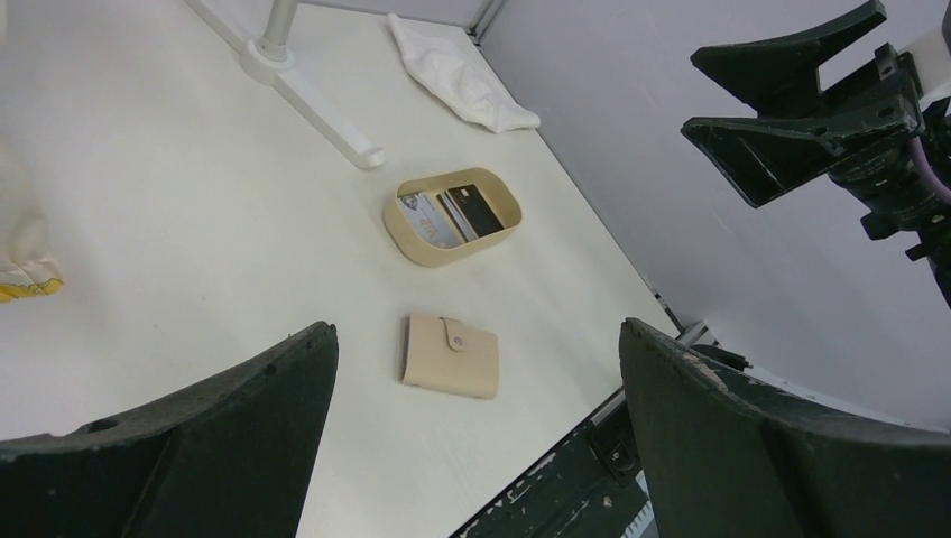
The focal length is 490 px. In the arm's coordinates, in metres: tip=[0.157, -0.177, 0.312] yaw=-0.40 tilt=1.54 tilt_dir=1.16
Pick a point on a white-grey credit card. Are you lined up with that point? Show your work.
White-grey credit card: pixel (431, 224)
Where the gripper would land if lowered vertically: (265, 513)
Gap right in the picture ≈ 0.104 m
Gap up in the picture ≈ 0.324 m
Picture right, in the arm's axes = (cos(yaw), sin(yaw)) = (cos(-0.40), sin(-0.40)) = (0.921, -0.389)
Picture up, in the arm's axes = (-sin(yaw), cos(yaw)) = (0.389, 0.921)
Move = gap right × picture right + gap up × picture up = 0.104 × (0.921, -0.389) + 0.324 × (0.389, 0.921) = (0.222, 0.258) m
Goal = tip + move = (0.157, -0.177) + (0.222, 0.258) = (0.379, 0.081) m
Length of the move = √(0.222² + 0.258²) = 0.340 m
Lined up (within 0.02 m)? 0.340 ≥ 0.02, so no
